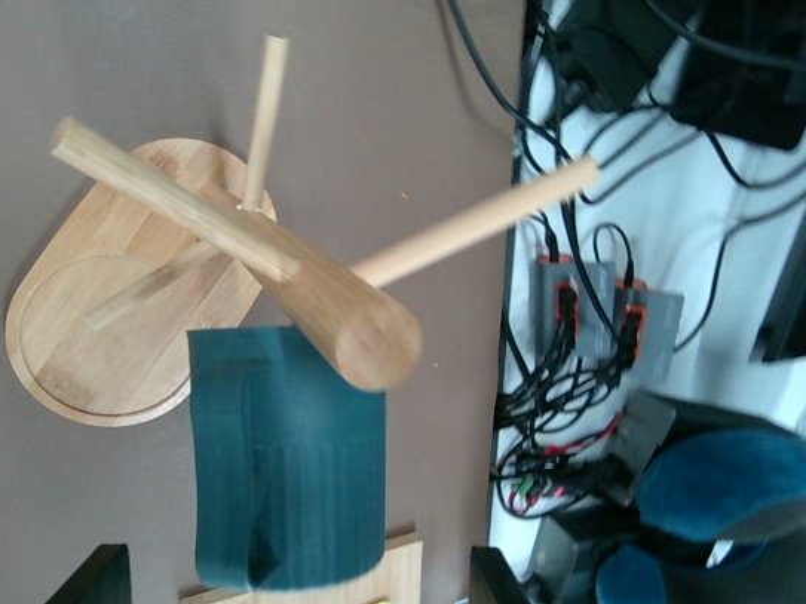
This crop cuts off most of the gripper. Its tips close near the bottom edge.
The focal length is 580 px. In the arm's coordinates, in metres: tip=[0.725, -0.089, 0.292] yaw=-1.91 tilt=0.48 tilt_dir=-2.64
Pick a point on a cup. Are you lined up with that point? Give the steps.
Cup: pixel (287, 460)
Where the gripper would land: (262, 497)
Offset right in the picture: about 0.011 m
Offset up in the picture: about 0.011 m
Picture right, in the arm's axes = (cos(yaw), sin(yaw)) = (cos(-1.91), sin(-1.91)) = (-0.333, -0.943)
Picture up, in the arm's axes = (-sin(yaw), cos(yaw)) = (0.943, -0.333)
Move = offset right * picture right + offset up * picture up = 0.011 * (-0.333, -0.943) + 0.011 * (0.943, -0.333) = (0.007, -0.014) m
Target = tip + move = (0.725, -0.089) + (0.007, -0.014) = (0.732, -0.103) m
Distance to move = sqrt(0.007^2 + (-0.014)^2) = 0.016 m
Lined up (within 0.02 m)? 0.016 < 0.02, so yes
